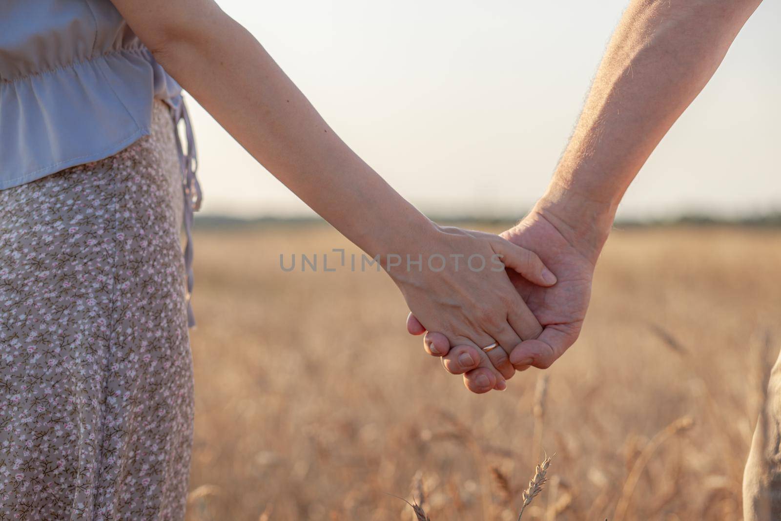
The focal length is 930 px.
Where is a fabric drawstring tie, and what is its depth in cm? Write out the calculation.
Position in the image: (187, 191)
Opposite edges: (179, 94), (194, 325)
Size in the image = sqrt((194 - 179)**2 + (325 - 94)**2) = 231 px
Physical size ~ 20.0 cm
Distance from the camera = focal length * physical size / size in the image = 930 * 20.0 / 231 = 80.5 cm
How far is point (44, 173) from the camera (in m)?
0.648
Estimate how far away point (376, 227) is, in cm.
77.1
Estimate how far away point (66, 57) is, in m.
0.669
